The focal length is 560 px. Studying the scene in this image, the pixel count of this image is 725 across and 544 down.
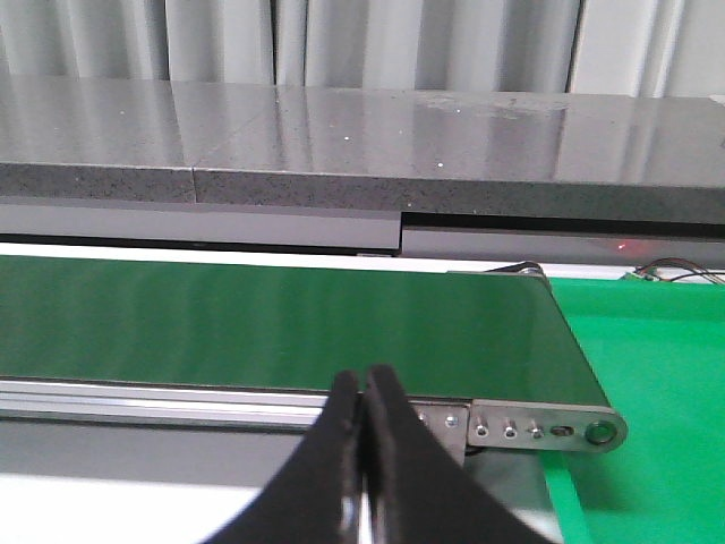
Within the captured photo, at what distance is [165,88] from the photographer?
103.6 centimetres

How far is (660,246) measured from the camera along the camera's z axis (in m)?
0.609

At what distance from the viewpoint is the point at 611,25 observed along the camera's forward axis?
1091 millimetres

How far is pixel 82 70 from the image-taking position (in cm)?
120.1

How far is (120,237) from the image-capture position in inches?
25.07

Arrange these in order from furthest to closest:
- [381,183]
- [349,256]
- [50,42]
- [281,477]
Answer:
[50,42]
[349,256]
[381,183]
[281,477]

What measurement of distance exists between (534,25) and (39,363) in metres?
1.120

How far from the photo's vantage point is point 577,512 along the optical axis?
0.937 feet

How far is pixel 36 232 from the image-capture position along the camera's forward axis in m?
0.640

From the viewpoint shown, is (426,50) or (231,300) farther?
(426,50)

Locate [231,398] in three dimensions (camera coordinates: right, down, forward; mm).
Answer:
(-69, 76, 305)

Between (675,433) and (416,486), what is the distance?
0.376 meters

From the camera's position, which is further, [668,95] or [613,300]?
[668,95]

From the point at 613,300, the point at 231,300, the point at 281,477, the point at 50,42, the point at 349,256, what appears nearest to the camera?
the point at 281,477

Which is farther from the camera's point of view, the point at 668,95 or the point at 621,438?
the point at 668,95

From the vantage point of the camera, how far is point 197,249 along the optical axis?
640 millimetres

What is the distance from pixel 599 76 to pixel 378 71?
17.69 inches

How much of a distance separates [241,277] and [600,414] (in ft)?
0.849

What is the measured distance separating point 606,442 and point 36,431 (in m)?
0.351

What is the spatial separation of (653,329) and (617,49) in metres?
0.815

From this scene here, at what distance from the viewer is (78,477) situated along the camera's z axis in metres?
0.337

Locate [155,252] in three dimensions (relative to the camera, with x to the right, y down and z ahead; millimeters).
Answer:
(-228, -7, 628)

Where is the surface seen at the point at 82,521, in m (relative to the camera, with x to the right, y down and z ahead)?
(-0.152, 0.144, 0.309)
